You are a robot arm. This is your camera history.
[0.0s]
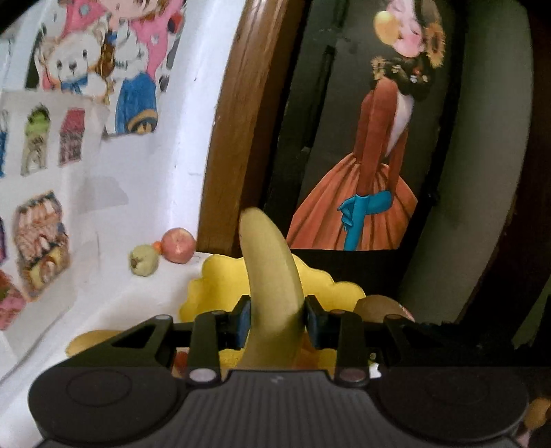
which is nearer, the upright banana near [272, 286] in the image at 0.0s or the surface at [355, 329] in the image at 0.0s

the surface at [355, 329] in the image at 0.0s

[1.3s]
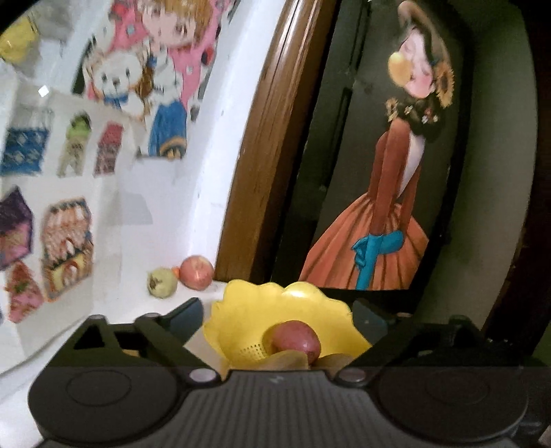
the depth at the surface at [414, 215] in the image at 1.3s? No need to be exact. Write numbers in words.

ninety centimetres

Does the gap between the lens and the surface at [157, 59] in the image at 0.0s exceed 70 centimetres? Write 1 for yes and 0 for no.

0

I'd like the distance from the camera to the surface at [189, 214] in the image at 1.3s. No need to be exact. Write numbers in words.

forty-nine centimetres

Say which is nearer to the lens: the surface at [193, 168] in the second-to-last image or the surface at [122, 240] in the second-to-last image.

the surface at [122, 240] in the second-to-last image

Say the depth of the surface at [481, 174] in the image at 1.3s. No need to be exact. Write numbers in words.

one hundred two centimetres

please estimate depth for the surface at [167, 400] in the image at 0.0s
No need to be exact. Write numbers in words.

five centimetres

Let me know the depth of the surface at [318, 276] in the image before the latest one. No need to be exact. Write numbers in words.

thirty-five centimetres

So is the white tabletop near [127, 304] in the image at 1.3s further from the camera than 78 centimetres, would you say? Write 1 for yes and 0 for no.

0

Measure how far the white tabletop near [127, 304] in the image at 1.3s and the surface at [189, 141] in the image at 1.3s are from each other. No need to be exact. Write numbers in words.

twenty-nine centimetres

